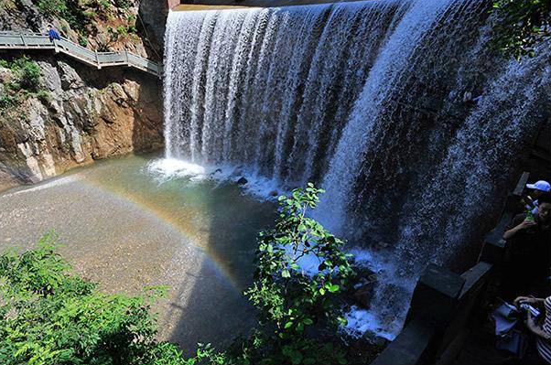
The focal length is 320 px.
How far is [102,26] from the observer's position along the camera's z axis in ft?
58.3

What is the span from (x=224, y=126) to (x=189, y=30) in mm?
5274

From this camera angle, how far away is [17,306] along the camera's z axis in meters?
5.36

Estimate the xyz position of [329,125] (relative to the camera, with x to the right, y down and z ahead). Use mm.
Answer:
(2176, -2265, 12764)

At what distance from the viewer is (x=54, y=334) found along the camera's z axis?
15.2 feet

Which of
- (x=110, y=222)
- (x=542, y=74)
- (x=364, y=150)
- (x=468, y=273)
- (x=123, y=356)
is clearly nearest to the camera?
(x=468, y=273)

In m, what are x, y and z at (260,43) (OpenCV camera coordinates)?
(-0.67, -6.25, 14.36)

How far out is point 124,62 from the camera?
56.7 feet

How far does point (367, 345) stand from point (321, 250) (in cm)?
502

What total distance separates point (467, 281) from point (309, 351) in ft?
7.28

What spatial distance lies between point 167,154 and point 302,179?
29.3 ft

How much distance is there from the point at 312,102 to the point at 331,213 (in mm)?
4589

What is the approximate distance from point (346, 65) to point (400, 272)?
24.3 ft

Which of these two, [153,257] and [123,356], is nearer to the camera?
[123,356]

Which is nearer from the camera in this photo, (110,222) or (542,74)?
(542,74)

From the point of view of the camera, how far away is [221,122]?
17.0 meters

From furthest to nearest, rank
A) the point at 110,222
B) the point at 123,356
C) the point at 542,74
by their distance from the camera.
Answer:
the point at 110,222, the point at 542,74, the point at 123,356

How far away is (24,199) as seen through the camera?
14275mm

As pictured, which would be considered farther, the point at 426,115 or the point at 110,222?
the point at 110,222

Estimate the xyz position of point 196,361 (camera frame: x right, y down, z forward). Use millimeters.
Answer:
(-1888, 4283, 7625)

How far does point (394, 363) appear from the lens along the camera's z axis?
303cm

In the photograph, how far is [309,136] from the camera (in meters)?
13.5

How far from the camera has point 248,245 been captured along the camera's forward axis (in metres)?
11.5
